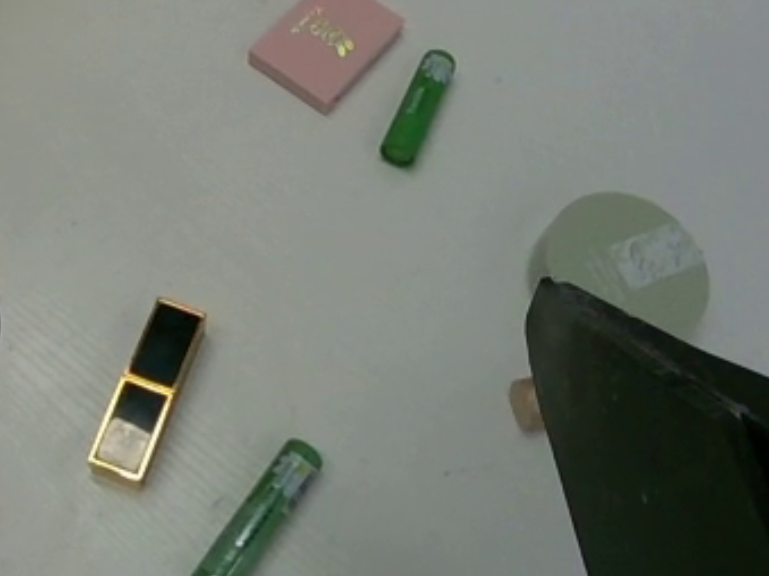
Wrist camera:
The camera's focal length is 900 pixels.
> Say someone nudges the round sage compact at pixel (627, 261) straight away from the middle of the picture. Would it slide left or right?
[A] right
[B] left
[A]
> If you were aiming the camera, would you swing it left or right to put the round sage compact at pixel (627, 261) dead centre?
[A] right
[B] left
[A]
